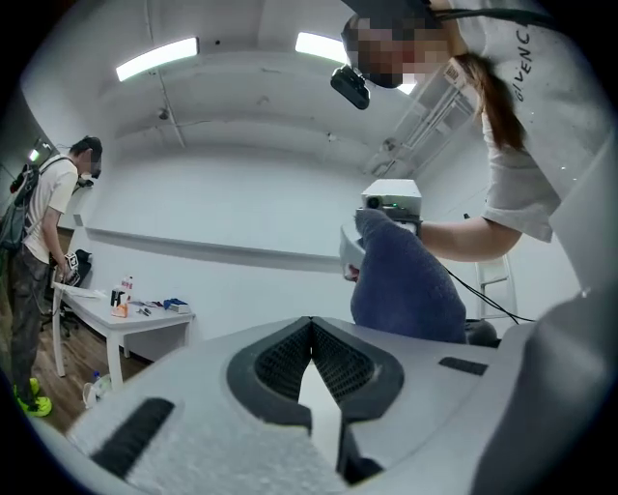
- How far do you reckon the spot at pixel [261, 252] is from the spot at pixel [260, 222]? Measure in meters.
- 0.34 meters
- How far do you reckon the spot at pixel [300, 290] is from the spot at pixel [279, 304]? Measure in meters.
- 0.26 meters
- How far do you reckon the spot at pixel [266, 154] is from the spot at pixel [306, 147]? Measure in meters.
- 0.61 meters
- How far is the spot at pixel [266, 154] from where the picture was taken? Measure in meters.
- 1.92 meters
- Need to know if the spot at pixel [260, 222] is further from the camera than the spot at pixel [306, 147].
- No
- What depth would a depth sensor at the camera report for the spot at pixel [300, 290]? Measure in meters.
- 1.53 meters
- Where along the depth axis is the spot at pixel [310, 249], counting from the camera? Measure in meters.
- 1.63 meters
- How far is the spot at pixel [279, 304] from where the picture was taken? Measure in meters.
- 1.43 meters
